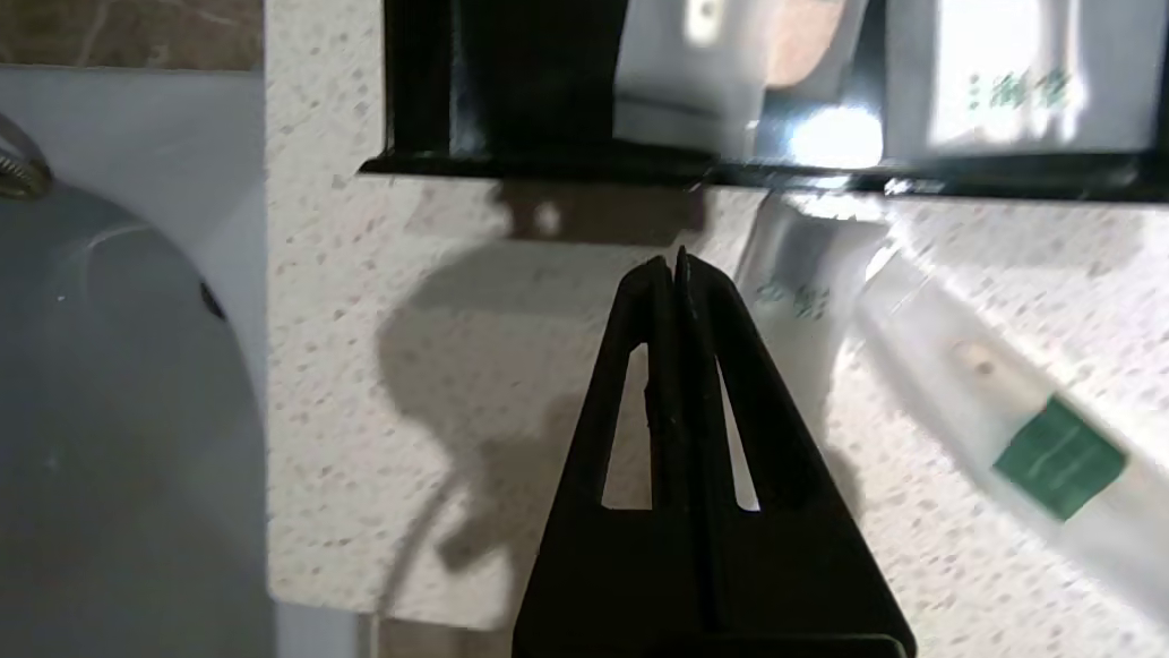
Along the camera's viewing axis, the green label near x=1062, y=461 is 21.1cm out.
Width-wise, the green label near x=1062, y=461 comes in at 2.8cm.
